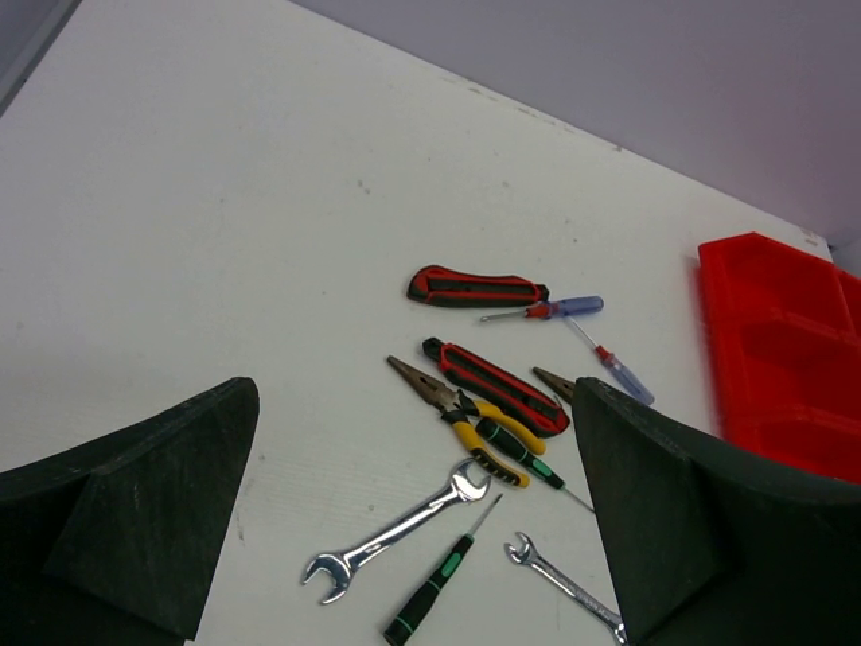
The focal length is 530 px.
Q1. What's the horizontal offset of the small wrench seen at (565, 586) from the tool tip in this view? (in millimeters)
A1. right: 117 mm

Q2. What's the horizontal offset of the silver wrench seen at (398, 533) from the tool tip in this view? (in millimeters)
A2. left: 21 mm

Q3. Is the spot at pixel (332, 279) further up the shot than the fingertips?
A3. yes

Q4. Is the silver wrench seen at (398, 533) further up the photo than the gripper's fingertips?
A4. no

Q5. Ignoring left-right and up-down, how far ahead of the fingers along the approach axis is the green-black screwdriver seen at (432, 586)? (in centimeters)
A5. 1.8 cm

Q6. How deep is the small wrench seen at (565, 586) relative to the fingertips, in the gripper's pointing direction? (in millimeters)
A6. 30 mm

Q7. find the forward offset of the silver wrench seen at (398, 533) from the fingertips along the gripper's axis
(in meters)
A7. 0.053 m

